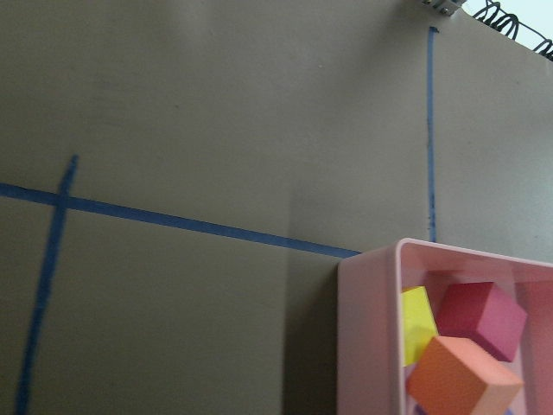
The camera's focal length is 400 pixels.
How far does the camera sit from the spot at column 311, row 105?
about 0.469 m
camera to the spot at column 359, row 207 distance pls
about 0.450 m
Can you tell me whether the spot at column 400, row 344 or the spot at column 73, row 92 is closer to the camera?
the spot at column 400, row 344
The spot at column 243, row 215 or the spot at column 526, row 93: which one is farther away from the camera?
the spot at column 526, row 93
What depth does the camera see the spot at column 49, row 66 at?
about 0.394 m
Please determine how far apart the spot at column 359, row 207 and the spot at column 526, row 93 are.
about 0.342 m
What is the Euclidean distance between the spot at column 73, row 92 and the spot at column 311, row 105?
about 0.252 m
